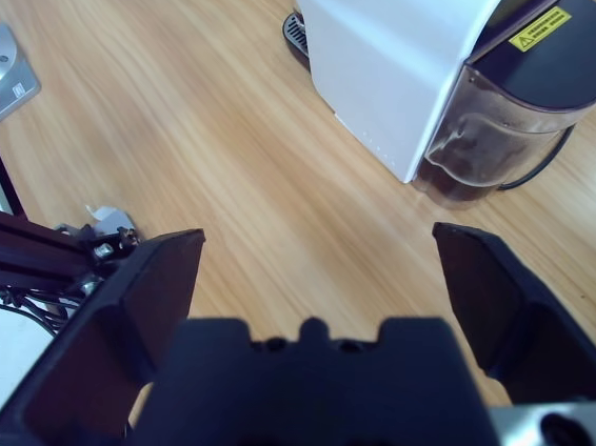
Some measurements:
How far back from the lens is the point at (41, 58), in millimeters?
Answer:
506
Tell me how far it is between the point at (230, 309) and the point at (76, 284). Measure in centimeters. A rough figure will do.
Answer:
15
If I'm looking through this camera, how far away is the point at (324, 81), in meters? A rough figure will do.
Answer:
0.37
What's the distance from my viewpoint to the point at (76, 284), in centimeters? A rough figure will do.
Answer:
32
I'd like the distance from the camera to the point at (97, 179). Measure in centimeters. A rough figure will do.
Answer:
42
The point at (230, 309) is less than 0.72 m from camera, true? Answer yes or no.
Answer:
yes
